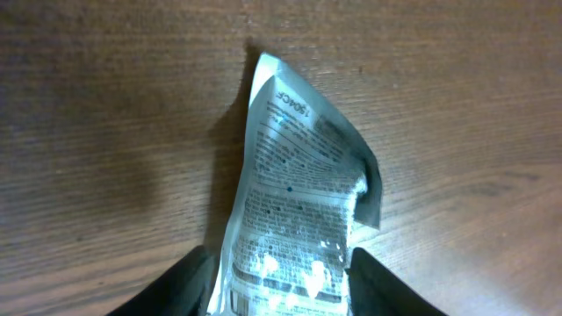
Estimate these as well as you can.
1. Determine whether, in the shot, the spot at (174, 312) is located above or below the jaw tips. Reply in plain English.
In the shot, the spot at (174, 312) is below the jaw tips.
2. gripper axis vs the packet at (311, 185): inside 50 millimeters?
yes
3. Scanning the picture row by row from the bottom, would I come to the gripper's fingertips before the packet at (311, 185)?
Yes.
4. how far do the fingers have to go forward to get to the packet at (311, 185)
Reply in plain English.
Along the tool axis, the packet at (311, 185) sits beyond the tool tip by 1.4 centimeters.
